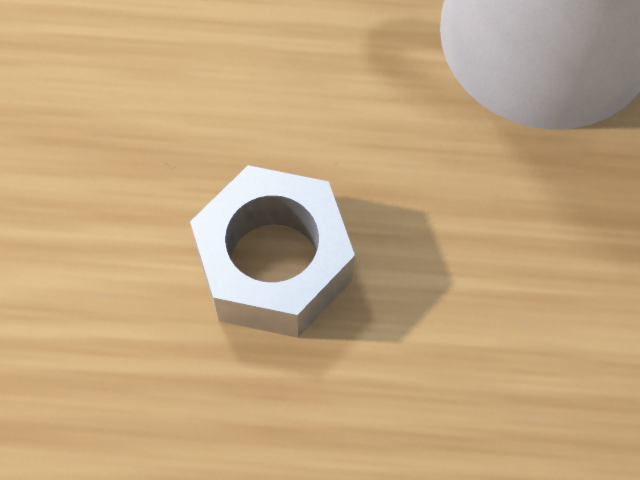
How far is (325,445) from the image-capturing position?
12.23 inches

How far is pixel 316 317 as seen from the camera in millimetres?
322

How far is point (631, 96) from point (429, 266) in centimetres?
7.9

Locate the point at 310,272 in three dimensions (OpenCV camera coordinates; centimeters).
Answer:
(-0.2, 0.8, 30.7)

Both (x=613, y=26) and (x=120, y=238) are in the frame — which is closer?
(x=613, y=26)

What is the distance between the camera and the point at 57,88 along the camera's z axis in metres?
0.349

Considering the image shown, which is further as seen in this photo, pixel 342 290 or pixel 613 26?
pixel 342 290

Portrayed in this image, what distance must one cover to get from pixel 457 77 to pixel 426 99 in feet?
0.038

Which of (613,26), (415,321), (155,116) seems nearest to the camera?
(613,26)

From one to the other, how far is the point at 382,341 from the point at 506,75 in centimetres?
8.1

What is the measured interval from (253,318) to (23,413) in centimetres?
6.6

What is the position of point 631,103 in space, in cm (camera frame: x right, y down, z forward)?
(9.2, -4.0, 34.9)

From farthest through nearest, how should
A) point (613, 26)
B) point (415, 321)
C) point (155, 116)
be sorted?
point (155, 116) → point (415, 321) → point (613, 26)

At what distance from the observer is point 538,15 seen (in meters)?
0.296

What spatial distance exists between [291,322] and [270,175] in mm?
40

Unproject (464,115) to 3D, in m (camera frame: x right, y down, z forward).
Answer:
(0.043, -0.037, 0.347)

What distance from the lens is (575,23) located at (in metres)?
0.293

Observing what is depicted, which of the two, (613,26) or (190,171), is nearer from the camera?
(613,26)

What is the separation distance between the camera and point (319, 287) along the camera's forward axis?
30.5 cm

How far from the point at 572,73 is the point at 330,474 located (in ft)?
0.408

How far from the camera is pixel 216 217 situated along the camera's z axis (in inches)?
12.29

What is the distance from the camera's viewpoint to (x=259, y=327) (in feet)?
1.049

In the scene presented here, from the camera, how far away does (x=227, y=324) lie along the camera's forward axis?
0.323 m
